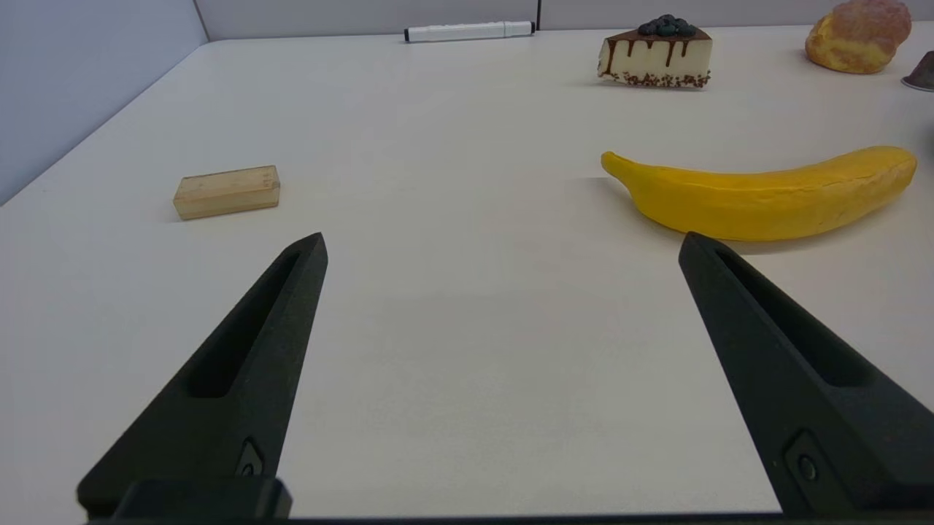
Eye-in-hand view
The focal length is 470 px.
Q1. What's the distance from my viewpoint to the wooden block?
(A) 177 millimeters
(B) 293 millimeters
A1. (B) 293 millimeters

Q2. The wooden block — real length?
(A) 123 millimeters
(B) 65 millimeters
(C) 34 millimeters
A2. (B) 65 millimeters

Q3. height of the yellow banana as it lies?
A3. 30 millimeters

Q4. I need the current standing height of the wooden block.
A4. 16 millimeters

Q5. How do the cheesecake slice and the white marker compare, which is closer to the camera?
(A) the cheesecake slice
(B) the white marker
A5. (A) the cheesecake slice

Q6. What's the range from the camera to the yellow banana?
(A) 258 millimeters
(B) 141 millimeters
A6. (A) 258 millimeters

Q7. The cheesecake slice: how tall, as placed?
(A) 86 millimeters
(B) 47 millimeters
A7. (B) 47 millimeters

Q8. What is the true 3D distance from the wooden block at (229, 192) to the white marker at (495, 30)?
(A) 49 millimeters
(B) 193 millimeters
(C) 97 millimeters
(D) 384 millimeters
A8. (D) 384 millimeters

